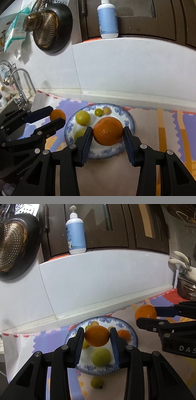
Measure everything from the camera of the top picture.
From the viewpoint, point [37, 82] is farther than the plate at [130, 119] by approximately 225mm.
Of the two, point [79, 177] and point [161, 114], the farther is point [161, 114].
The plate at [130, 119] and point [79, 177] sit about 224mm from each other.
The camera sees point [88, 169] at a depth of 174mm.
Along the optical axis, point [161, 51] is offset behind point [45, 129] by 92mm.
